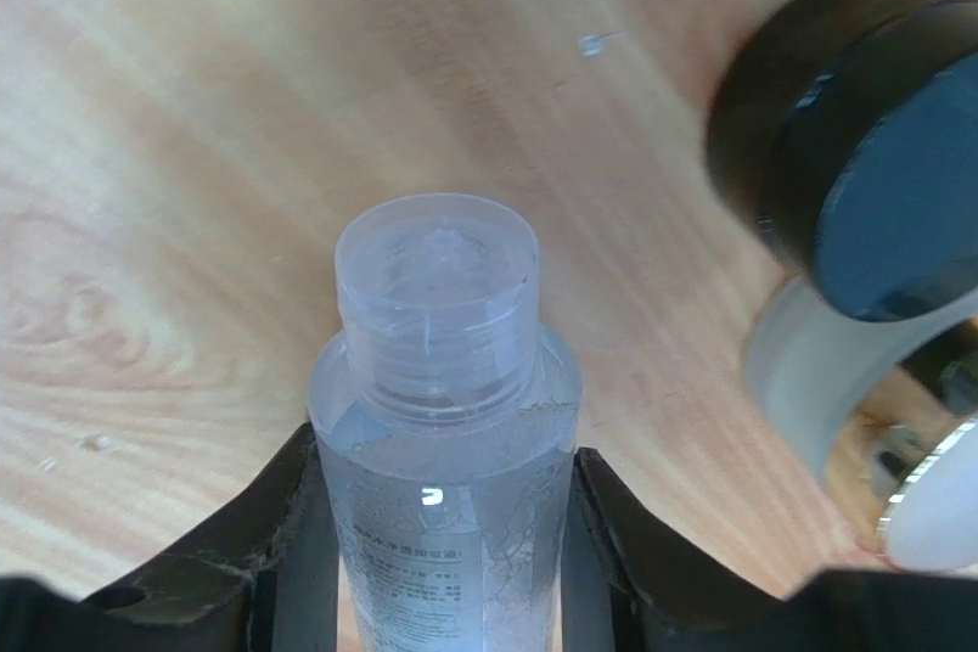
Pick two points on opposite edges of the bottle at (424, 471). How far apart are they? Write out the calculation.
Real size ≈ 3.9 cm
Edge pixels: (322, 459), (568, 488)
Apparent size = √((568 − 322)² + (488 − 459)²) = 248 px
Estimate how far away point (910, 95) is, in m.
0.098
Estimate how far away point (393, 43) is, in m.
0.108
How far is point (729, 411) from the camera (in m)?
0.182
